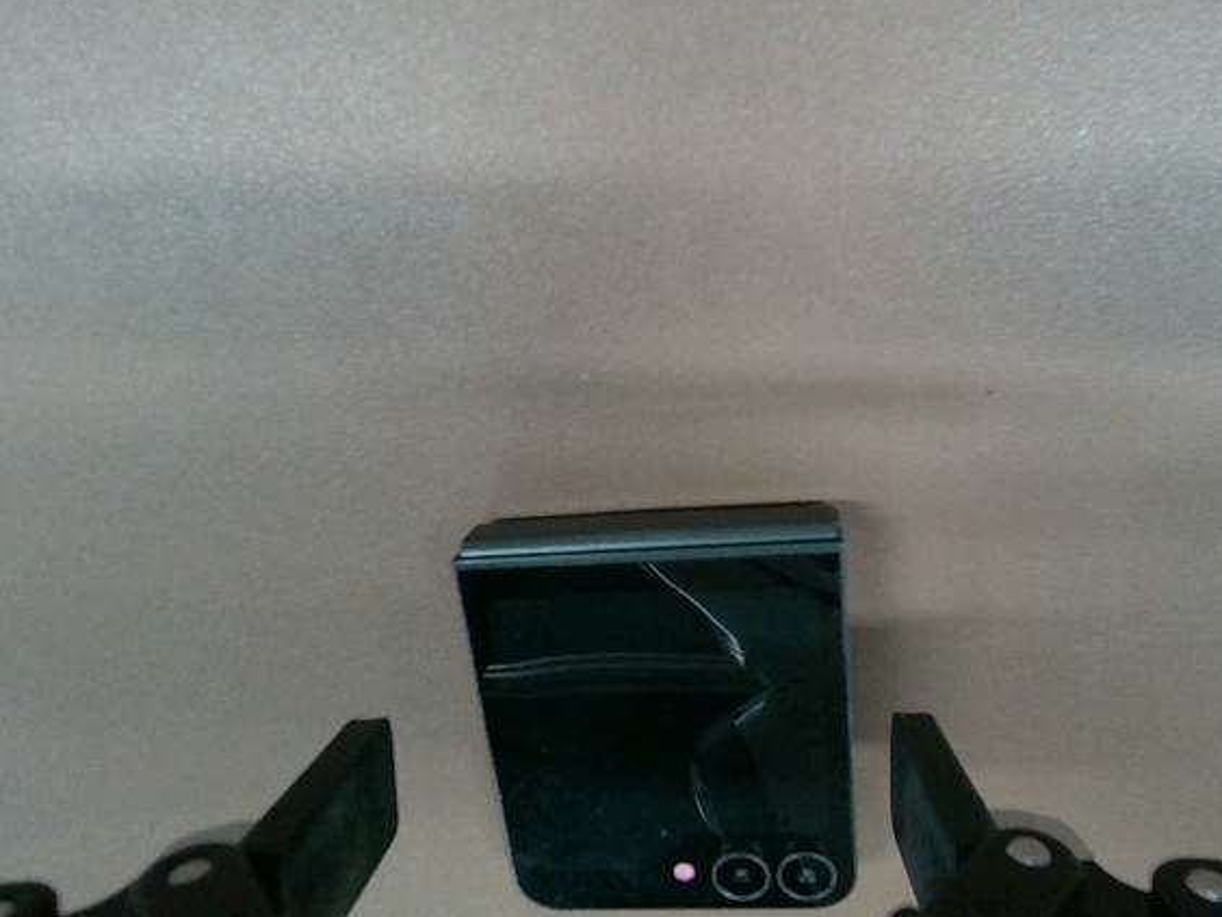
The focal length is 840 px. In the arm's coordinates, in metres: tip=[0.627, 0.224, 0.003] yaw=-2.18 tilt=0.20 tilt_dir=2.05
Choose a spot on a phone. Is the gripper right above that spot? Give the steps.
Phone: at (661, 649)
Spot straight below the gripper: (647, 732)
Error right in the picture ≈ 0.004 m
Error up in the picture ≈ 0.021 m
Picture right, in the arm's axes = (cos(yaw), sin(yaw)) = (cos(-2.18), sin(-2.18)) = (-0.572, -0.820)
Picture up, in the arm's axes = (-sin(yaw), cos(yaw)) = (0.820, -0.572)
Move = error right · picture right + error up · picture up = 0.004 · (-0.572, -0.820) + 0.021 · (0.820, -0.572) = (0.015, -0.015) m
Target = tip + move = (0.627, 0.224) + (0.015, -0.015) = (0.642, 0.209) m
Distance to move = √(0.015² + (-0.015)²) = 0.021 m
Lined up (within 0.02 m)? 0.021 ≥ 0.02, so no
